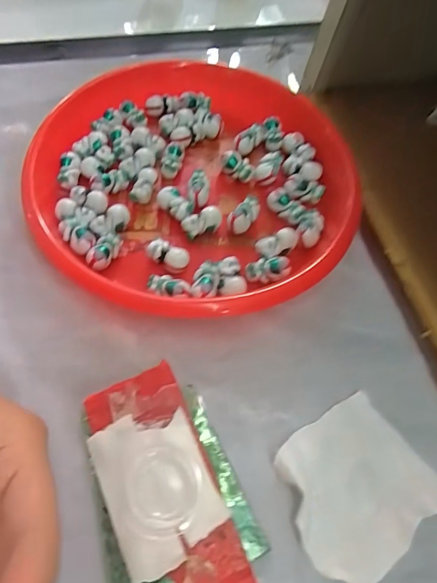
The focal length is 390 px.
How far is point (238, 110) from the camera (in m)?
0.23
